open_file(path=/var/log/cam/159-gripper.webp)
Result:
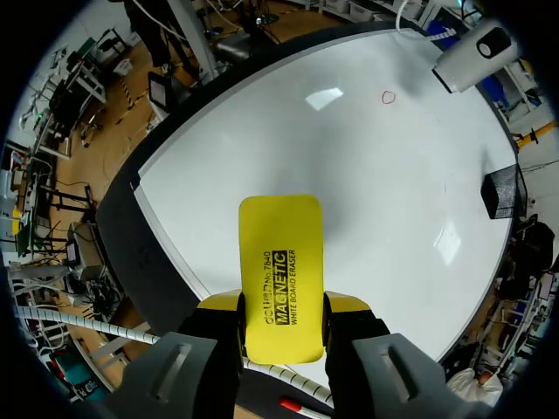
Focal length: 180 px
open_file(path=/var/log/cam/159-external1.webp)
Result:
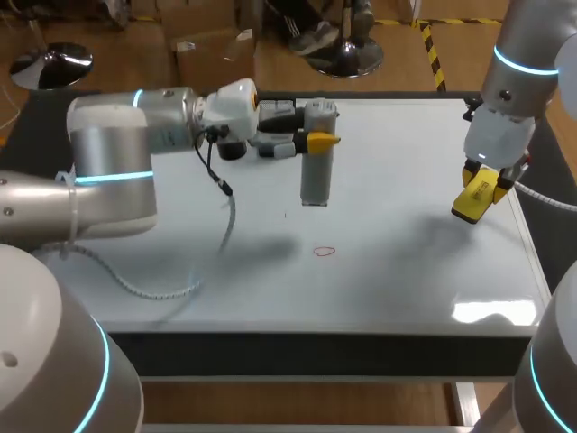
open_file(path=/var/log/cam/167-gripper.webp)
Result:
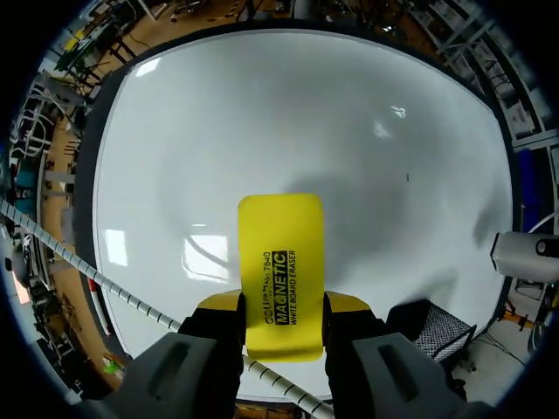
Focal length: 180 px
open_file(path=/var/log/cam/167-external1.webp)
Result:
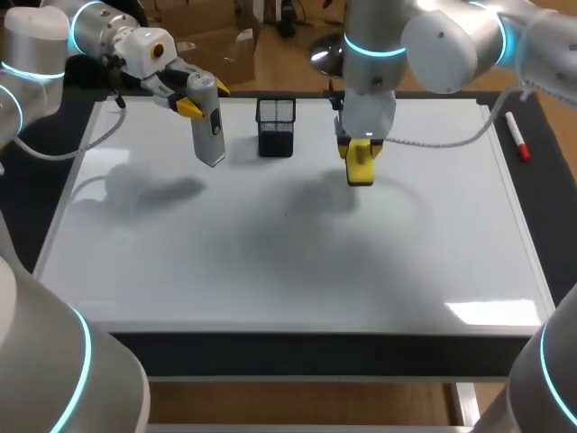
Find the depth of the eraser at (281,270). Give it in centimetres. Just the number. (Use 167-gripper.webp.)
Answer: 9.0
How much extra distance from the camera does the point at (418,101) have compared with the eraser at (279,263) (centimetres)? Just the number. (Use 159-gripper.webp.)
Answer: 11.7
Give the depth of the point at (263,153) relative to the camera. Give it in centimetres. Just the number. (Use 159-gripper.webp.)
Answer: 20.3
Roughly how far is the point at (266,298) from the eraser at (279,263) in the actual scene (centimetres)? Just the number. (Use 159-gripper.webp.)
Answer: 2.0
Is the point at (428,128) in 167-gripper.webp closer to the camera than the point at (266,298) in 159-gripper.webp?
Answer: no
